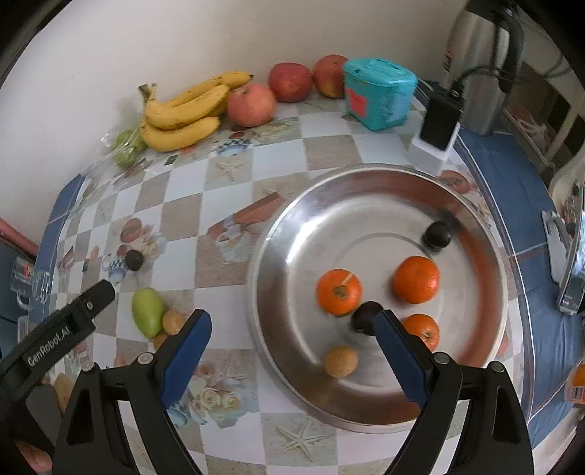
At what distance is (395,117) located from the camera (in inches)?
9.25

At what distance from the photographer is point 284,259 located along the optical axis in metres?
0.198

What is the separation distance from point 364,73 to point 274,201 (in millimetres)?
191

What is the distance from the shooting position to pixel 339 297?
0.160m

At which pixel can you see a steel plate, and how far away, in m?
[293,234], 0.202 m

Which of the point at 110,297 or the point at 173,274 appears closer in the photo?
the point at 110,297

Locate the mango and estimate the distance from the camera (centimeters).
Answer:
(147,311), 18.2 centimeters

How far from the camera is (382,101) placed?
8.22 inches

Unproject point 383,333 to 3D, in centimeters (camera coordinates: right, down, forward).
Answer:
(4.6, 4.1, 10.0)

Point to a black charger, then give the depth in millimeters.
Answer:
(441, 124), 168 millimeters

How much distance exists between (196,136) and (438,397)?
1.253 ft

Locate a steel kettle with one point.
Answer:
[472, 45]

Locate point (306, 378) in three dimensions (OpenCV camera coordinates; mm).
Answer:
(12, 99, 154)

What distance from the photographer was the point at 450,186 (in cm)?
21.0

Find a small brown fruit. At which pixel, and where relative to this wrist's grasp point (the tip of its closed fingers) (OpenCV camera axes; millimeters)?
(341, 362), offset (36, 45, 19)

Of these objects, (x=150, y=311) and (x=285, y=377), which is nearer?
(x=285, y=377)

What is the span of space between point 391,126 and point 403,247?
180 millimetres

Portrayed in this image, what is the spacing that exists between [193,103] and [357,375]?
1.303 ft

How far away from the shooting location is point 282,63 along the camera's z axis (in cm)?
27.1

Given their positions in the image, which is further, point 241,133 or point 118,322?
point 241,133

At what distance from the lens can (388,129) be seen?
257 millimetres

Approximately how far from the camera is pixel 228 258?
0.221 meters
